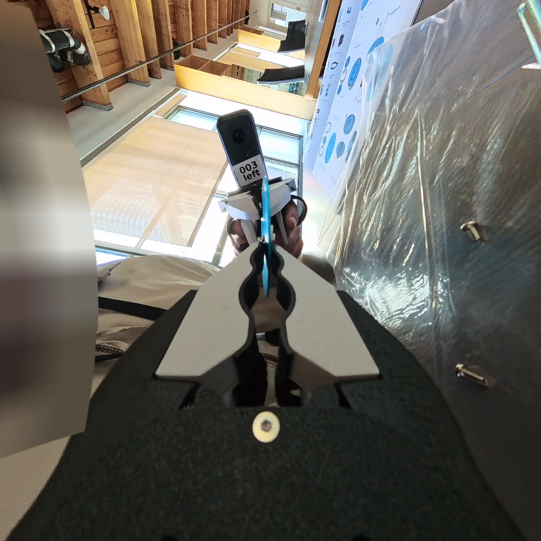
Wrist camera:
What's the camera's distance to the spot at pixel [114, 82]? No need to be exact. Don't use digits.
Three hundred forty-seven centimetres
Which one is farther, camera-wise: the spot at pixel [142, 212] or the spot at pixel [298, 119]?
The spot at pixel [298, 119]
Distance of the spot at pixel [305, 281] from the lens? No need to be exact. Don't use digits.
Ten centimetres
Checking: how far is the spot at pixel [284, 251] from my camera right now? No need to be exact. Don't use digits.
Twelve centimetres
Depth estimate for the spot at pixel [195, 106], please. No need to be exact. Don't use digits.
Four hundred twenty-four centimetres
